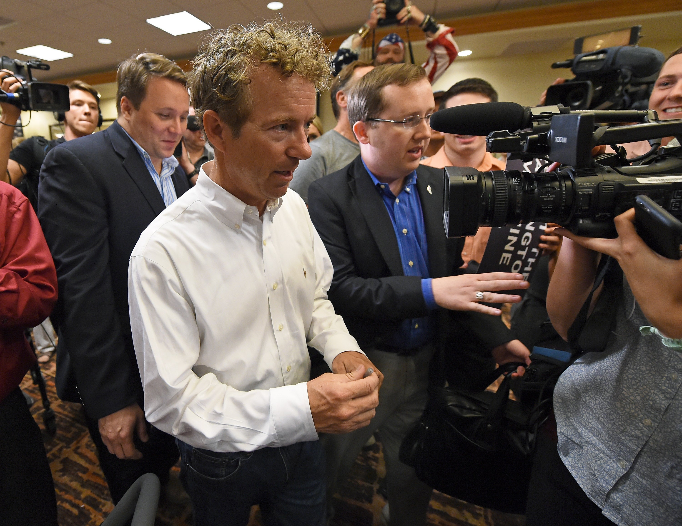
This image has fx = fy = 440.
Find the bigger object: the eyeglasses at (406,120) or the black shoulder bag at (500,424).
The black shoulder bag.
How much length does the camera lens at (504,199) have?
17.3 cm.
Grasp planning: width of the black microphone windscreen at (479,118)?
4.2 cm.
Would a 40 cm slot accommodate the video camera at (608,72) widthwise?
Yes.
